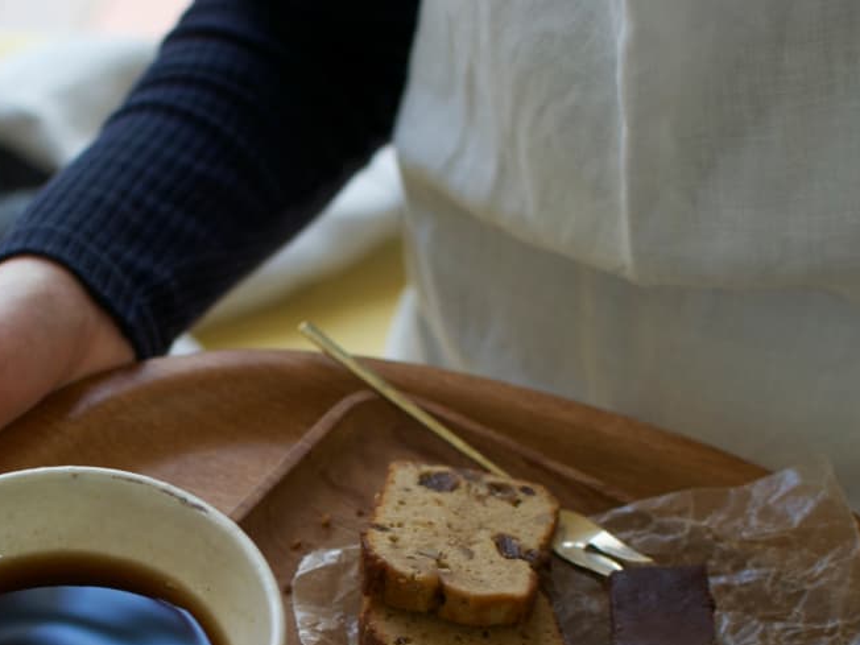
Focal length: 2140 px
How far off is the ceramic cup at pixel x=44, y=530 from whoever took this picture? ~56.6 cm.
